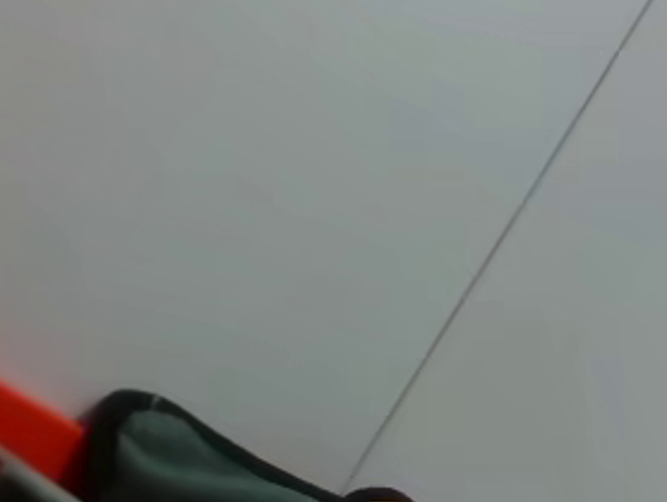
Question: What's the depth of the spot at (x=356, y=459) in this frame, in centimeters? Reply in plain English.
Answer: Close to 54.2 cm.

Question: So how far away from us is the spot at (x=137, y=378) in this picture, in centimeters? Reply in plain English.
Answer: It's 45.4 cm away.

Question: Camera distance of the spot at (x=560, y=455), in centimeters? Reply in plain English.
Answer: Around 64.0 cm.

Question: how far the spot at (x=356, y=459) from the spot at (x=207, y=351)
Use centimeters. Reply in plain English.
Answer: Straight line: 9.7 cm.

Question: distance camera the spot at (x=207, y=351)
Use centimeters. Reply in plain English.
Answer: I'd say 47.1 cm.

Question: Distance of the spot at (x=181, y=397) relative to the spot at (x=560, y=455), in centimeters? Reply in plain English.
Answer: It comes to 23.0 cm.

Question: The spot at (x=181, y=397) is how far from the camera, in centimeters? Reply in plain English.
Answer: I'd estimate 47.0 cm.

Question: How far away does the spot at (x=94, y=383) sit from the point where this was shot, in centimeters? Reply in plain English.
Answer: Looks like 44.2 cm.

